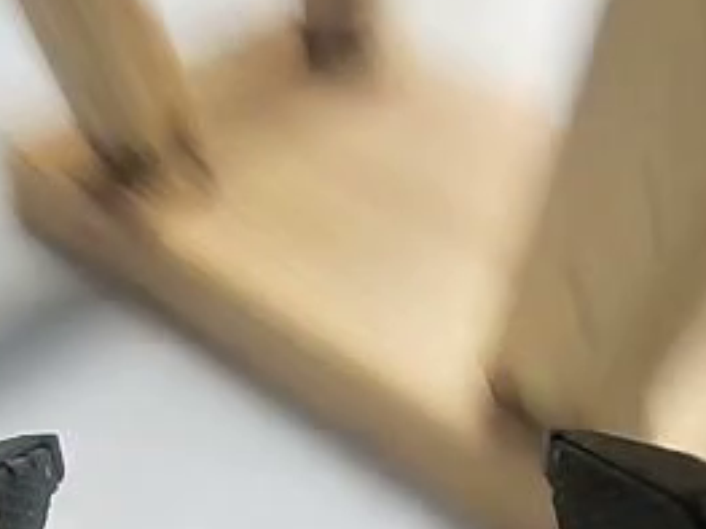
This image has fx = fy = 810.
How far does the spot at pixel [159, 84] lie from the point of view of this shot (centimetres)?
23 centimetres, roughly.
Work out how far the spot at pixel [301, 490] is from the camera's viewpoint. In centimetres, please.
Roughly 19 centimetres.
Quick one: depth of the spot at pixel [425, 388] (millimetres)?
It's roughly 189 millimetres from the lens.
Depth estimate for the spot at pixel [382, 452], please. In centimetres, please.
Maybe 20 centimetres.
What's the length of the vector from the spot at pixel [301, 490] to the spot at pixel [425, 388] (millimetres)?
Roughly 38 millimetres in a straight line.
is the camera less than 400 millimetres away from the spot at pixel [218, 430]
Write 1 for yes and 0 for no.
1
